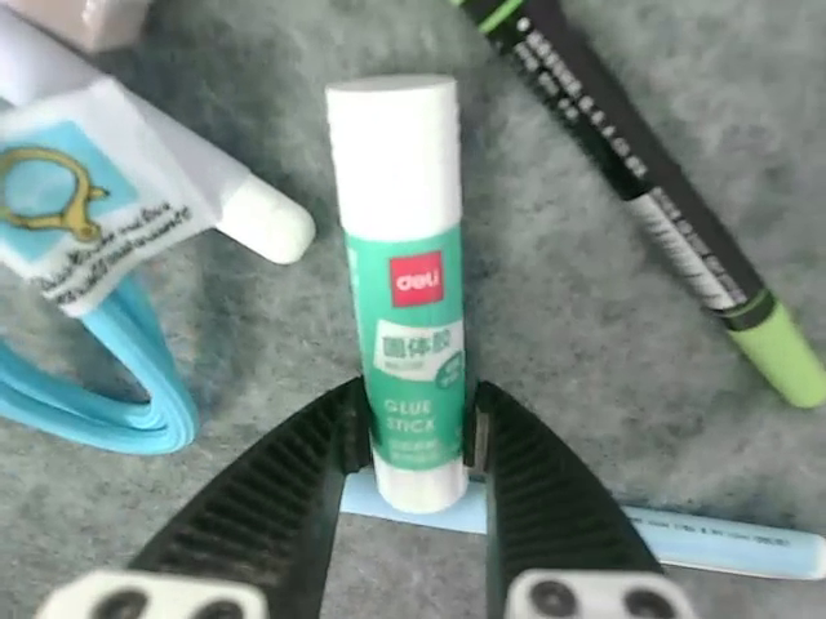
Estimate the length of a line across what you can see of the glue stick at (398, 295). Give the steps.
Actual size ≈ 2.0 cm
Opposite edges: (354, 298), (461, 291)
Size in the image = √((461 − 354)² + (298 − 291)²) = 107 px
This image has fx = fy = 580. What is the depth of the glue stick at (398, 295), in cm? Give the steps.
Distance = focal length × actual size / size in the image = 580 × 2.0 / 107 = 10.8 cm
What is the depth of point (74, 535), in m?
0.156
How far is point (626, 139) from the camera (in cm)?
9.6
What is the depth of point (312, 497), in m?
0.096
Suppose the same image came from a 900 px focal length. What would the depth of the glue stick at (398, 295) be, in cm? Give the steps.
Distance = focal length × actual size / size in the image = 900 × 2.0 / 107 = 16.8 cm
